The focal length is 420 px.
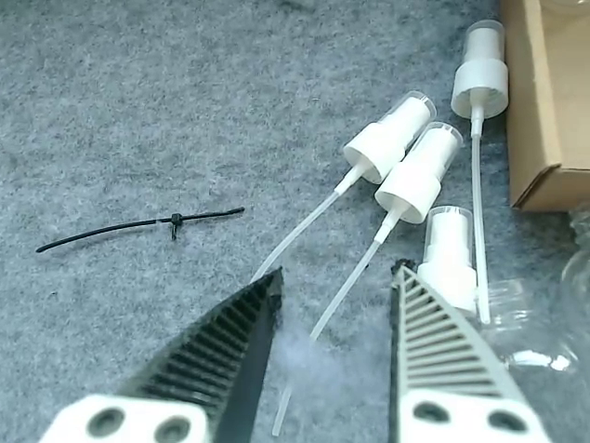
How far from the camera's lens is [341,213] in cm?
19.4

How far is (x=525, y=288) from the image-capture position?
0.552 ft

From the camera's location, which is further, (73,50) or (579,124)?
(73,50)

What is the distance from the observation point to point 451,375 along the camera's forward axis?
8.5cm

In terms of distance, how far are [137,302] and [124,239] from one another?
0.03 meters

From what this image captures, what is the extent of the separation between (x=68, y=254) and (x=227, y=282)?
0.293 feet

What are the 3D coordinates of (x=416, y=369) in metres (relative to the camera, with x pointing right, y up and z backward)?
(0.025, -0.031, -0.088)

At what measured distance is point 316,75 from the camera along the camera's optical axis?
22.0 cm

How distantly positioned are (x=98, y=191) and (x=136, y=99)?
0.06 meters

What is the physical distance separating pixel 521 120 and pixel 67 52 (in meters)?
0.26

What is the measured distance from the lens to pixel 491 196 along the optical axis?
183 mm

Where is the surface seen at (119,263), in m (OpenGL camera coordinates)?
(-0.088, -0.021, -0.210)

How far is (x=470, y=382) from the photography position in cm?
8.2

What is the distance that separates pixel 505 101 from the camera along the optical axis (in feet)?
0.59

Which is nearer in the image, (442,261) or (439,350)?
(439,350)

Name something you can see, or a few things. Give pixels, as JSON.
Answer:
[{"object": "black cable tie", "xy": [137, 221]}]

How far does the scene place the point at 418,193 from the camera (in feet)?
0.56

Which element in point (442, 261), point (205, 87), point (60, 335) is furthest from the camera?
point (205, 87)
